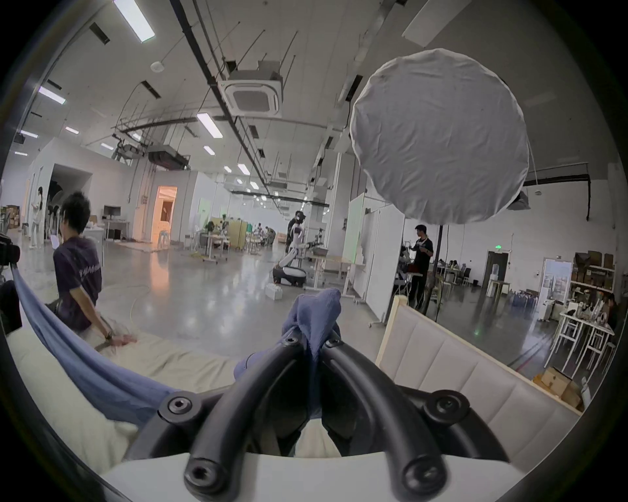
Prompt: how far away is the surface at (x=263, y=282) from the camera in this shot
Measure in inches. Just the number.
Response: 147.4

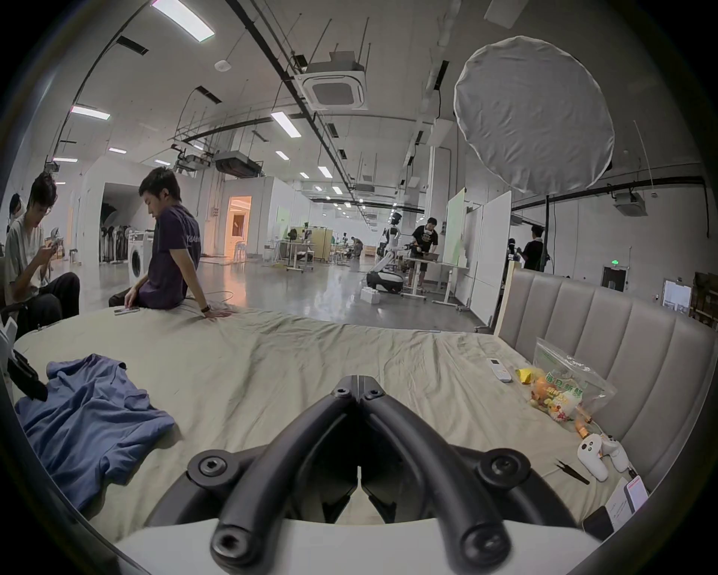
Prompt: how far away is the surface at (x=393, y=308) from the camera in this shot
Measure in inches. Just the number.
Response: 120.8

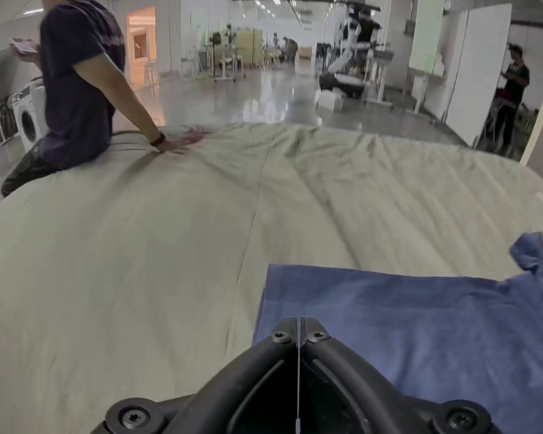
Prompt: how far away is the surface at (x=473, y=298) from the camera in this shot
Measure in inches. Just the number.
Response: 8.7

